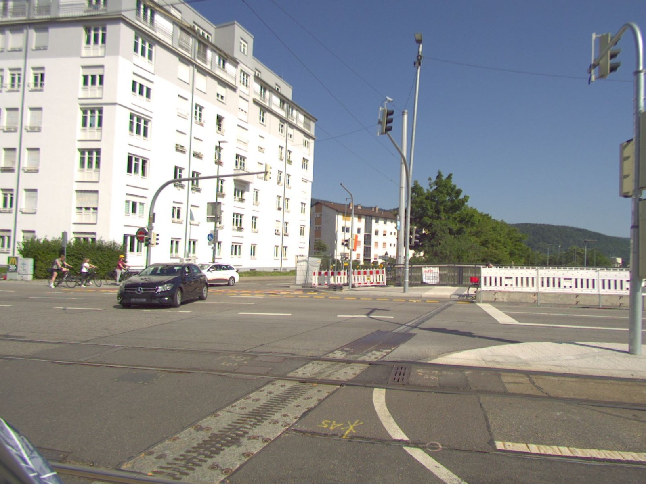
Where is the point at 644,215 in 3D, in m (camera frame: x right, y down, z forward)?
(4.92, -0.38, 6.01)

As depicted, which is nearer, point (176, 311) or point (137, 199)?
point (176, 311)

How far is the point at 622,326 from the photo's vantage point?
35.5ft

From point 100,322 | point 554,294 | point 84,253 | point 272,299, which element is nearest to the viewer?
point 100,322

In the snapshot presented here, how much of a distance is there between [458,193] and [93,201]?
3123 centimetres

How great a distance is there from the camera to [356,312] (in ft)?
43.4

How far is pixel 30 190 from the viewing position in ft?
94.2

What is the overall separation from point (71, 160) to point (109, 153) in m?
2.83

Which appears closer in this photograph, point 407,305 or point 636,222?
point 636,222

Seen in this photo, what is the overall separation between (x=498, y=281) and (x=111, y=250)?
23599 millimetres

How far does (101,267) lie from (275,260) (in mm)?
21689

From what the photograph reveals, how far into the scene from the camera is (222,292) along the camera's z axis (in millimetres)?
22867

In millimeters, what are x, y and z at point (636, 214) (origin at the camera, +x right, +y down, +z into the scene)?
(4831, -407, 6073)

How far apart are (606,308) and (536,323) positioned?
246 inches

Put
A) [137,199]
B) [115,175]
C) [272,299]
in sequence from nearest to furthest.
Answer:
1. [272,299]
2. [115,175]
3. [137,199]

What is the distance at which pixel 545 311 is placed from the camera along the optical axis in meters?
14.8

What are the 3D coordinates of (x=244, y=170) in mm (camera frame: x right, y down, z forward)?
(-7856, -6954, 40678)

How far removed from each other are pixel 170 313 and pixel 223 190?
27.2 meters

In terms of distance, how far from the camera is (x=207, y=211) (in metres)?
35.9

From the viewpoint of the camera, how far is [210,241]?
30.4 metres

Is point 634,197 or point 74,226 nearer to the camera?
point 634,197

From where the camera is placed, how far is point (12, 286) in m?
23.5

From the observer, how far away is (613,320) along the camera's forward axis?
12284 millimetres
